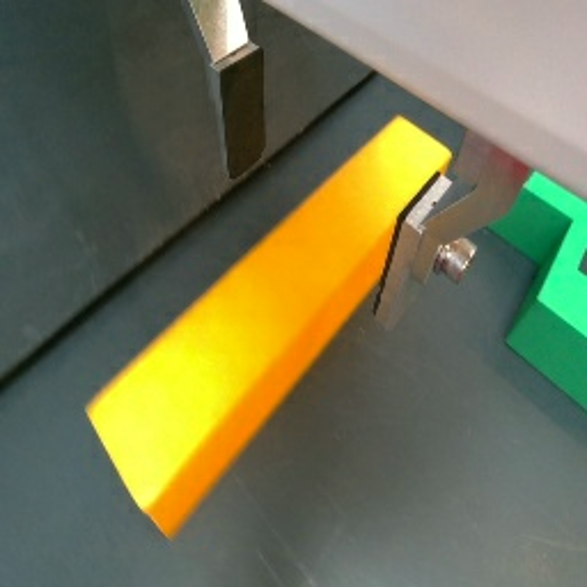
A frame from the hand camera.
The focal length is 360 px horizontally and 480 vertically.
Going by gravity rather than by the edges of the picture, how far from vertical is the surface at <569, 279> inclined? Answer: 89 degrees
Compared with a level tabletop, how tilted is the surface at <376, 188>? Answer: 0 degrees
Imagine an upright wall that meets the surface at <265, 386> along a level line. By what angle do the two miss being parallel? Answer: 1 degree
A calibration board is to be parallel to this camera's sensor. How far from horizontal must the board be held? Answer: 37 degrees
